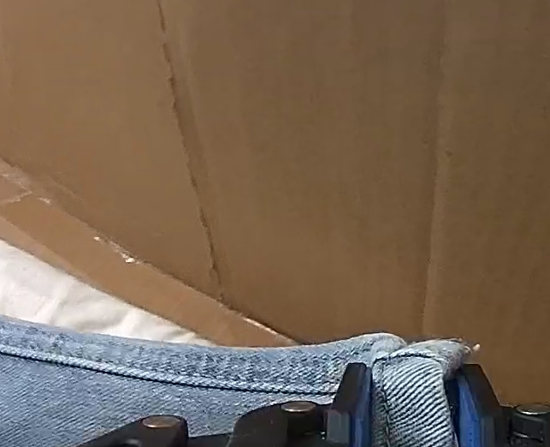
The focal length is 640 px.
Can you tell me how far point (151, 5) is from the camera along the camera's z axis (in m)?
0.246

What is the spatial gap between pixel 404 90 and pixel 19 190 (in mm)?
323

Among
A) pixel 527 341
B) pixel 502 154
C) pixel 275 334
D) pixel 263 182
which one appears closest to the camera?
pixel 502 154

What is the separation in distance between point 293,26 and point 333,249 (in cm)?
9.2

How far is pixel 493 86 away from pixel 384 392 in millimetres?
84

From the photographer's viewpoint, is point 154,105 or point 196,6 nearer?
point 196,6

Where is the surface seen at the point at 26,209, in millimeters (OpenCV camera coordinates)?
(-168, -10, 403)

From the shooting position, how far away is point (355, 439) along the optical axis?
0.309 feet

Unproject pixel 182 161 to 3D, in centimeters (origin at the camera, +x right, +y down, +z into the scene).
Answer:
(-4.1, -2.7, 27.8)

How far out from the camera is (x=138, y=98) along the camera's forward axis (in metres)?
0.279

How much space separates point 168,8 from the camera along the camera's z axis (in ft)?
0.734

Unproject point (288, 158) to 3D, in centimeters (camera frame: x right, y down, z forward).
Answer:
(0.5, -2.3, 23.0)

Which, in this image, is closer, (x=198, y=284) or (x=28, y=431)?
(x=28, y=431)

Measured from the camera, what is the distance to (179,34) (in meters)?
0.229

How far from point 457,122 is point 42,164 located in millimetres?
301

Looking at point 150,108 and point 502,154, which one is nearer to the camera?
point 502,154

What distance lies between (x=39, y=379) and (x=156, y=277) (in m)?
0.174

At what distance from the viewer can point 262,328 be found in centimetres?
31.9

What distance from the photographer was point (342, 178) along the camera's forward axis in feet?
0.716

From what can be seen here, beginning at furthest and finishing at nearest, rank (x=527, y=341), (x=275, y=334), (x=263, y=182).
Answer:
(x=275, y=334) > (x=263, y=182) > (x=527, y=341)

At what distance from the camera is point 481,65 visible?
0.157m

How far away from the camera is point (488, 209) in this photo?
18.4cm

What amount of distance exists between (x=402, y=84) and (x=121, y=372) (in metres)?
0.114
